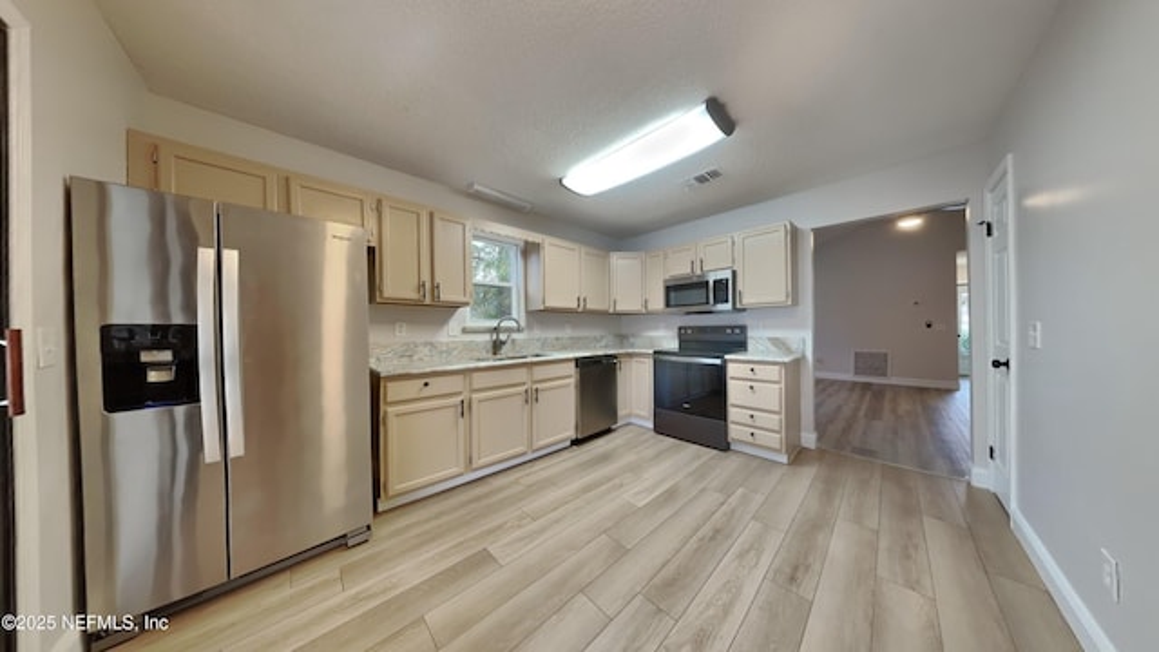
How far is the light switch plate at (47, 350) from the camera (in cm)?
115.2
